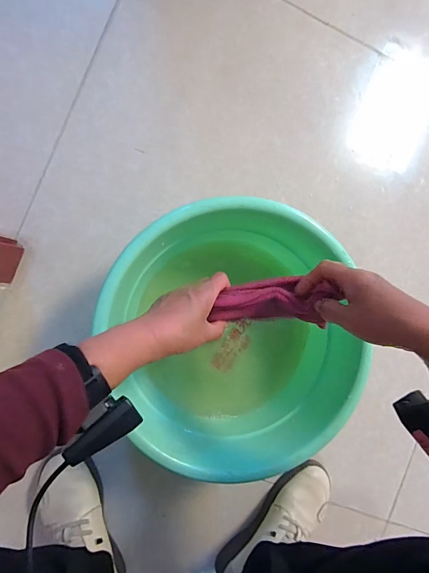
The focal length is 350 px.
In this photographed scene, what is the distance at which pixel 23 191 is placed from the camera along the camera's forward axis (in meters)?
0.562

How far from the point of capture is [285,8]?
0.622 meters

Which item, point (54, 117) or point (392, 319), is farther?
point (54, 117)

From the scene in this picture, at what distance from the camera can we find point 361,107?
0.659 metres

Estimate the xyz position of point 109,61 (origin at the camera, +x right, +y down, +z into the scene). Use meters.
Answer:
(-0.171, -0.365, 0.569)

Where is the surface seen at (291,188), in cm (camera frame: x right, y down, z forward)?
(13.8, -17.5, 62.9)

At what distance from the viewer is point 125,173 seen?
0.577 metres

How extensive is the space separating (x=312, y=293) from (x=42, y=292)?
42.3 cm

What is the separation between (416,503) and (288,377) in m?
0.357

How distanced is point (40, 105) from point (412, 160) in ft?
2.167

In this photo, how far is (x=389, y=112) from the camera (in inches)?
26.10

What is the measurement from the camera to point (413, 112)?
667 millimetres

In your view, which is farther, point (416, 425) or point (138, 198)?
point (138, 198)

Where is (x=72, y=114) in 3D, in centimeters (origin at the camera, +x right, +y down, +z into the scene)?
(-22.9, -27.7, 56.5)

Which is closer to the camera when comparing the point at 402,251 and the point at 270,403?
the point at 270,403

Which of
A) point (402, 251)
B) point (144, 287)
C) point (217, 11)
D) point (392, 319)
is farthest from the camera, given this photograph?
point (402, 251)

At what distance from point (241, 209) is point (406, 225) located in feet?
1.265

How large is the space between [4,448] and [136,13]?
0.649m

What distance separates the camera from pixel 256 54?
610mm

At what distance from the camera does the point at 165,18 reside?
1.894 ft

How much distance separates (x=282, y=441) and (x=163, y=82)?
597 mm

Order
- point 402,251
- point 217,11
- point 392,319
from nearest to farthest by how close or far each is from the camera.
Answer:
point 392,319 → point 217,11 → point 402,251

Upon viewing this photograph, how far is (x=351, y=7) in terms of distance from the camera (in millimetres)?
649
